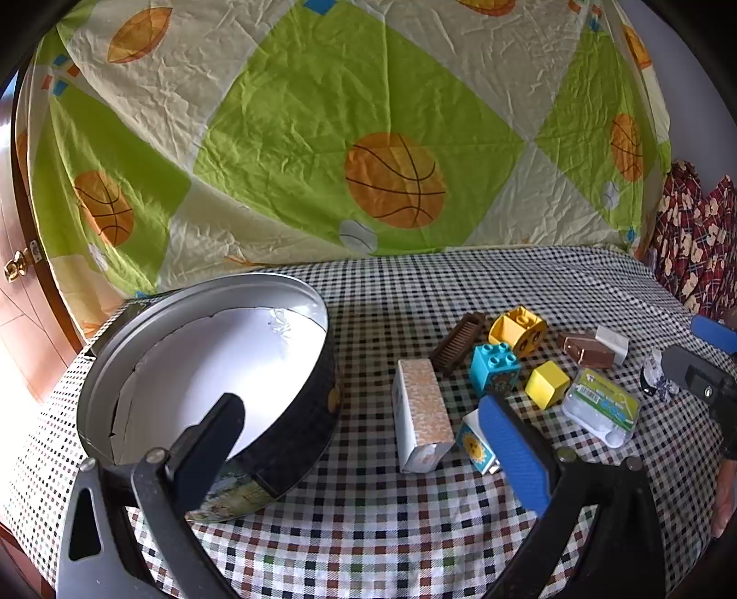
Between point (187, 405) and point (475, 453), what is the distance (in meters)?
0.256

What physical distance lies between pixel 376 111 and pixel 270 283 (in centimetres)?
27.5

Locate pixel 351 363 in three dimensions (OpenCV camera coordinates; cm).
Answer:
(-0.8, 4.8, 27.2)

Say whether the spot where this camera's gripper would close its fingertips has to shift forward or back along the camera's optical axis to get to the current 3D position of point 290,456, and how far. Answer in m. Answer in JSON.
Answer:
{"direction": "forward", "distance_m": 0.026}

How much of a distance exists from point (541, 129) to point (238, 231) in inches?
21.53

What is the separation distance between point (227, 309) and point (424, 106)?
1.274ft

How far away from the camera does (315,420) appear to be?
0.581 feet

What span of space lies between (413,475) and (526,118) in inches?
20.28

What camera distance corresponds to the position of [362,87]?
0.291 meters

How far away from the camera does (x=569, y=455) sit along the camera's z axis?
0.060 m

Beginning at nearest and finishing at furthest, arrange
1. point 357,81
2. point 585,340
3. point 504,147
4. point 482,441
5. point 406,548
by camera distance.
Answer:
point 406,548, point 482,441, point 585,340, point 357,81, point 504,147

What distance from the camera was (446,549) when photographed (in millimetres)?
121

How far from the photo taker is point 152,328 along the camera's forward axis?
281 mm

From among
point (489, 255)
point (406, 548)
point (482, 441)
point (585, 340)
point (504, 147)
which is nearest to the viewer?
point (406, 548)

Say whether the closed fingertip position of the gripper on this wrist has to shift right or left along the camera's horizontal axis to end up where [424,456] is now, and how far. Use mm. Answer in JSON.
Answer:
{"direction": "right", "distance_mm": 41}

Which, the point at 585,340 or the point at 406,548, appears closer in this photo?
the point at 406,548

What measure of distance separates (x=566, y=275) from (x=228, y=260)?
583 mm

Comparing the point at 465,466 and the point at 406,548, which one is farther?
the point at 465,466

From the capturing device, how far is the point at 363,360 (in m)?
0.275

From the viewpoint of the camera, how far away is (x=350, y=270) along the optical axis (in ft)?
1.429

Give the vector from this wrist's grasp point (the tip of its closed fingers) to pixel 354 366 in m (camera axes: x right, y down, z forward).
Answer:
(-0.005, 0.015, 0.138)

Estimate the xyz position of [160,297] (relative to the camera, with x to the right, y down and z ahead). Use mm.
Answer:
(-372, -32, 428)

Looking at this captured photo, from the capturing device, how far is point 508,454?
7.9cm

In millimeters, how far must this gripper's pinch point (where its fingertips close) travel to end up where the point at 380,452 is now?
90

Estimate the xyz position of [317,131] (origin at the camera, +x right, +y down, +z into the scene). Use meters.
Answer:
(-0.059, -0.253, 0.325)

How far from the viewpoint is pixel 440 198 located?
405 millimetres

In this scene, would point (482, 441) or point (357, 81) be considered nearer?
point (482, 441)
